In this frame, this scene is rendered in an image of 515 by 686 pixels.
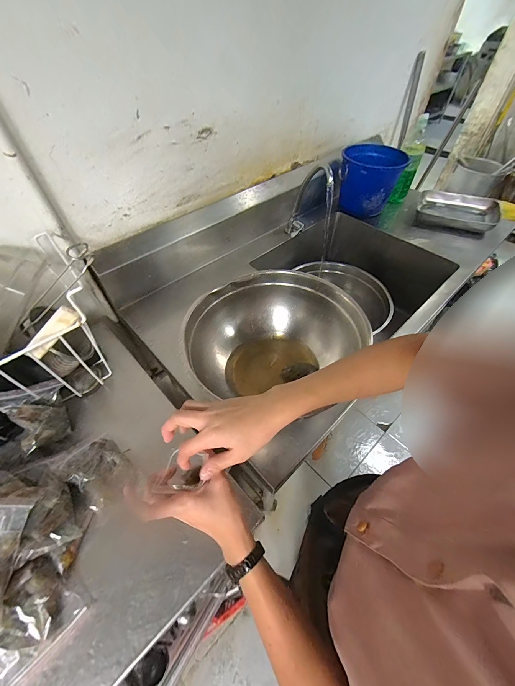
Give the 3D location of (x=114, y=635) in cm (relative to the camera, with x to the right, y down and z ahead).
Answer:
(-18.6, 38.1, 35.9)

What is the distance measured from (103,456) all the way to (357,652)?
0.439 metres

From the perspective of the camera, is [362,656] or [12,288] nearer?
[362,656]

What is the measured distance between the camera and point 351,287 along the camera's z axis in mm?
1040

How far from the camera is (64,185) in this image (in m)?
0.528

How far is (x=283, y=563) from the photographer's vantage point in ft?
3.567

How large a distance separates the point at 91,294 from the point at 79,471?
42.4 cm

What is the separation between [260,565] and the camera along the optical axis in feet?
1.004

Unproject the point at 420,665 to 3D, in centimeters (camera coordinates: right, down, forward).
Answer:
(10.4, 20.6, 17.6)

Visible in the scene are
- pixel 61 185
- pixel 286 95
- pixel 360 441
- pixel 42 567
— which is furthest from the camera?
pixel 360 441

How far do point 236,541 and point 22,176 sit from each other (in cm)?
65.4

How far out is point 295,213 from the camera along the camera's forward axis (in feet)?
2.958

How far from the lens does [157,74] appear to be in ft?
1.724

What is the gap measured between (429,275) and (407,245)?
0.408 feet

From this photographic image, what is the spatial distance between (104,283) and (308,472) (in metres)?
1.146

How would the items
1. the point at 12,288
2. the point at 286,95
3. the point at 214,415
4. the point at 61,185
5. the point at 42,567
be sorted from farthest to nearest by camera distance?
the point at 286,95
the point at 61,185
the point at 12,288
the point at 42,567
the point at 214,415

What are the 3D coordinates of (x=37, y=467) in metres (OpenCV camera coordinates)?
(-0.359, 0.204, 0.450)

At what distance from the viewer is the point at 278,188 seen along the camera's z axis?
0.864 m

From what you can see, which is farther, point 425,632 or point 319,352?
point 319,352

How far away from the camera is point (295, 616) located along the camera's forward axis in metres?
0.287

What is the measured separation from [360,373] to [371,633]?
0.749 feet

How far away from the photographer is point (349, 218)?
38.65 inches

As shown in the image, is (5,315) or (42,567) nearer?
(42,567)
